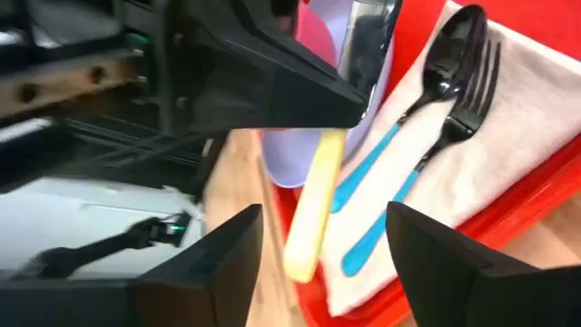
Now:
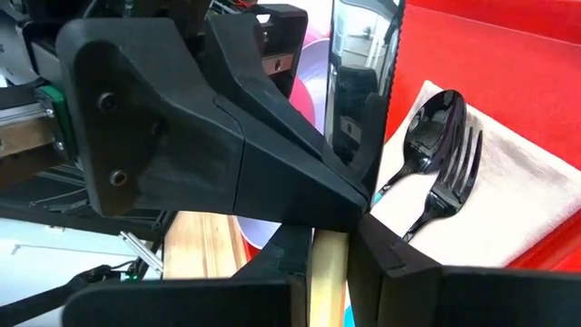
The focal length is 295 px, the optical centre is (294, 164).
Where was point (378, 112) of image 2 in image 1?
moved
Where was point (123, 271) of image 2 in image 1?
[170, 222]
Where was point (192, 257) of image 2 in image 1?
[228, 207]
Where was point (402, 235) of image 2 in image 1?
[415, 164]
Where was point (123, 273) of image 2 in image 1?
[170, 224]
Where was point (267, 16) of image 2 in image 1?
out of view
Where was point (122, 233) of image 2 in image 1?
[167, 188]
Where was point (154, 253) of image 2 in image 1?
[195, 206]
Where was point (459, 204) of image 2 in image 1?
[476, 125]
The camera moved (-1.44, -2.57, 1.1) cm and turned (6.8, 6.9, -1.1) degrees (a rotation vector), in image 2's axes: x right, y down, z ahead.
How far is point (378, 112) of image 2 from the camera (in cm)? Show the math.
Same point in image 1: it moved, so can't triangulate
Depth ≈ 8.0 cm
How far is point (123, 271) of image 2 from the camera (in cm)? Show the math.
Same point in image 1: (170, 222)
Lens distortion: small
With the camera's turn undone = (170, 222) rotated by (-6.8, -6.9, 1.1) degrees = (119, 261)
Parallax in y = 261 − 271 = -10 px
Pixels from centre = 261 − 164 = 97 px
Depth = (focal length × move down − pixels from centre × move ahead) ÷ parallax = (295 × (-2.57) − 97 × 1.1) ÷ (-10) = (-758.15 − 106.7) ÷ (-10) = -864.85 ÷ (-10) = 86.5 cm
